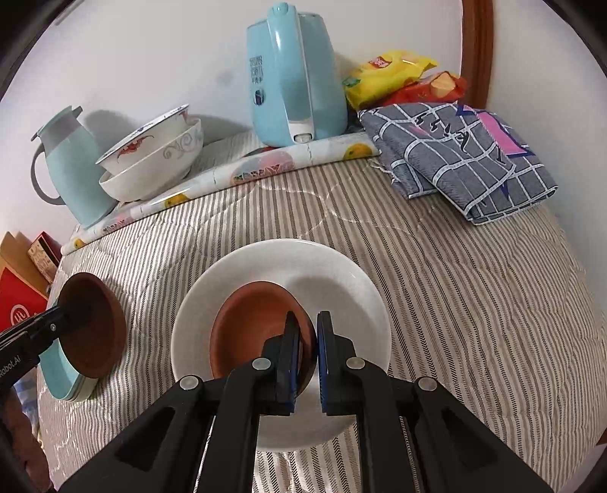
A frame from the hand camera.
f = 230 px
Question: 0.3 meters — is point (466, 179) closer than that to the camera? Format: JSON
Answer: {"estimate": true}

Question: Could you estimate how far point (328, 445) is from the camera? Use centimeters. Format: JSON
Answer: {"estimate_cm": 12.1}

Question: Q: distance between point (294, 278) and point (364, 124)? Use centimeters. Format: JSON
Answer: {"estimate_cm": 22.1}

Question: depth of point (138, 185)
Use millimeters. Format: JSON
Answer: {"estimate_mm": 244}

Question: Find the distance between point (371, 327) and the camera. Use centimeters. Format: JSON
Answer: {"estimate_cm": 11.7}

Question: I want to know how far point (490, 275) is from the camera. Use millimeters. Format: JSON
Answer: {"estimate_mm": 173}

